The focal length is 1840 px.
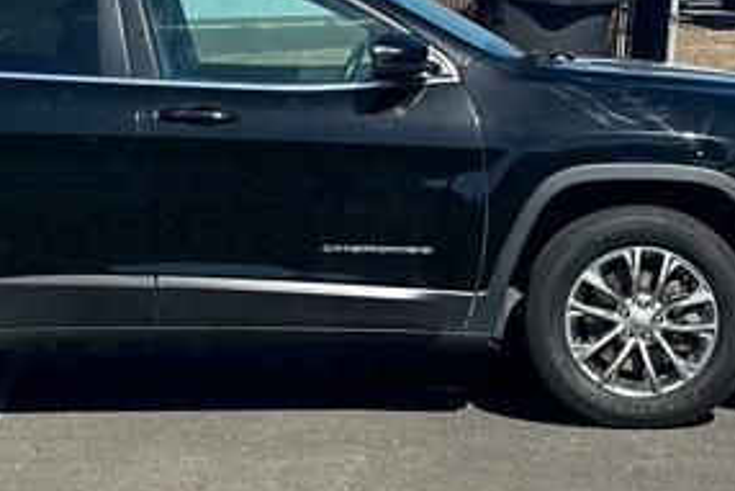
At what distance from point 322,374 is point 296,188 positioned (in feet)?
4.34

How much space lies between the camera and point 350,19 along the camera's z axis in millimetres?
6487

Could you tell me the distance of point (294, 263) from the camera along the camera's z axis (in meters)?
6.34

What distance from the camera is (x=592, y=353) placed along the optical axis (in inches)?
256

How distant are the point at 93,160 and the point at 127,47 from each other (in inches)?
17.3

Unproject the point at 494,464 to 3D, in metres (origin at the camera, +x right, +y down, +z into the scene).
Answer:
(0.42, 0.72, 6.21)

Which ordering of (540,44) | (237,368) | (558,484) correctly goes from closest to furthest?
(558,484), (237,368), (540,44)

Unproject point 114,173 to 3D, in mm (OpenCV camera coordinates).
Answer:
(-871, -246, 6283)

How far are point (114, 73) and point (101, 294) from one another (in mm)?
775

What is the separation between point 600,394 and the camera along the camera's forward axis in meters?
6.52

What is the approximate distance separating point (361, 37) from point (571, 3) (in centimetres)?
808

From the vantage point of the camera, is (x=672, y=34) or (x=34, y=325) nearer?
(x=34, y=325)

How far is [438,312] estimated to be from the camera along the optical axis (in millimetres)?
6434

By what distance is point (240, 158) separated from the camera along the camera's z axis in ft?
20.6

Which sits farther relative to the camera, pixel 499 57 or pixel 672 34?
pixel 672 34

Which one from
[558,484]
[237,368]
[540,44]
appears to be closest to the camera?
[558,484]

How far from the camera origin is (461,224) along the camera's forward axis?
6.37 meters

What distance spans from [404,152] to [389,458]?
3.40ft

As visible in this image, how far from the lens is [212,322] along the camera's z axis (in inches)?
252

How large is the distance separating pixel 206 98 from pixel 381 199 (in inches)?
27.3

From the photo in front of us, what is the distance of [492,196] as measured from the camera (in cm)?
636

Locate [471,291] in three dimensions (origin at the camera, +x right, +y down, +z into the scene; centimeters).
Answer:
(36, 16, 642)
